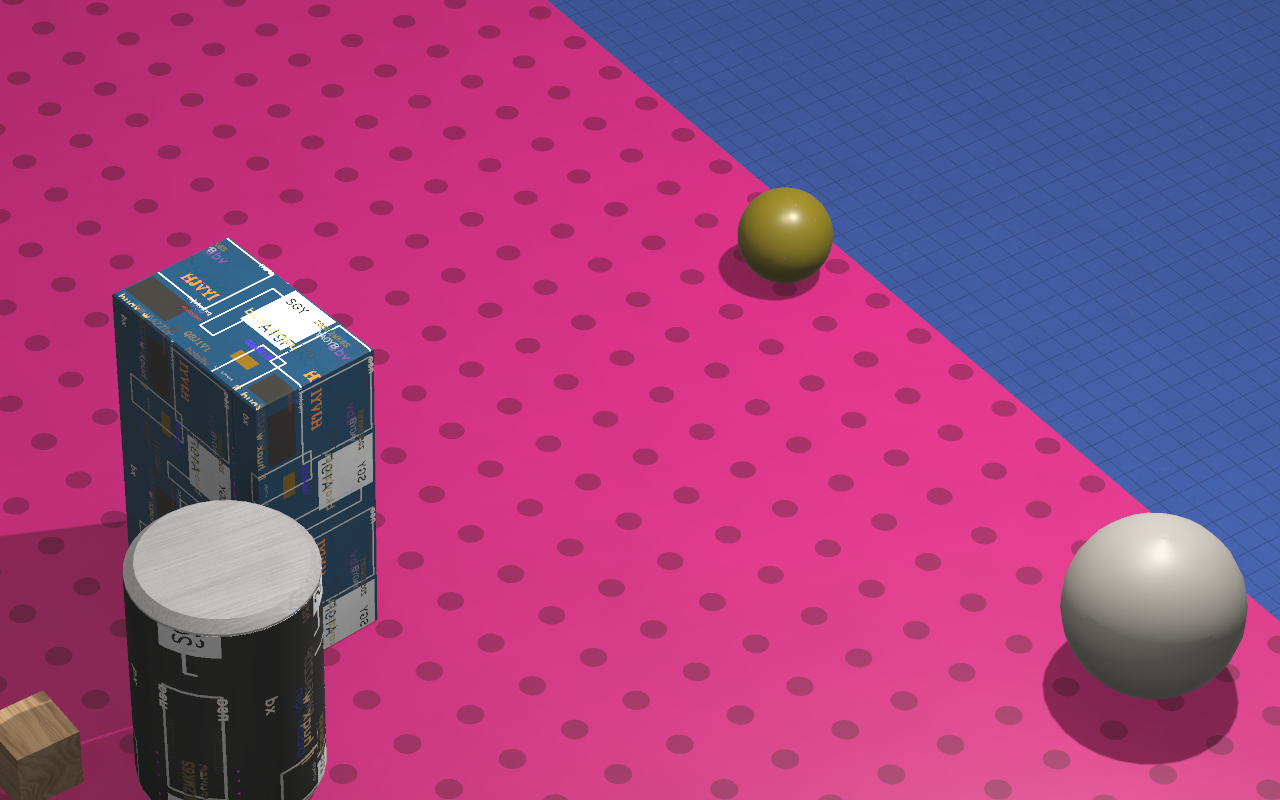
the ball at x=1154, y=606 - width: 7 centimeters.
